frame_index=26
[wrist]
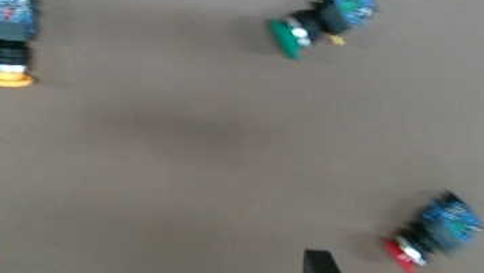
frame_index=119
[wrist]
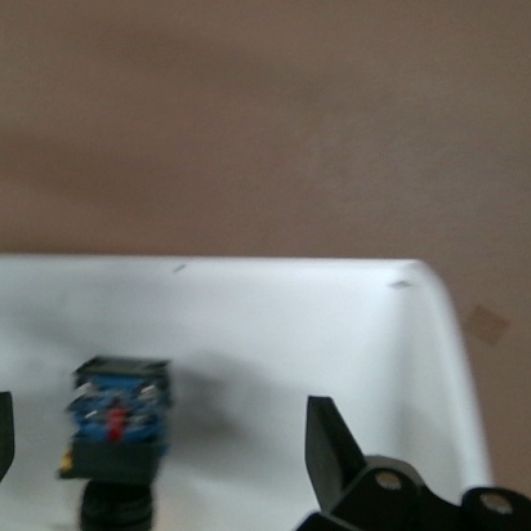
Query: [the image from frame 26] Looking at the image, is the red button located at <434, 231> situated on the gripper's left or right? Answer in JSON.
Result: {"estimate": "right"}
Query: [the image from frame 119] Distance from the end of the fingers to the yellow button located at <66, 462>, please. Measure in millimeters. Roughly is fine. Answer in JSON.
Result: {"estimate_mm": 56}
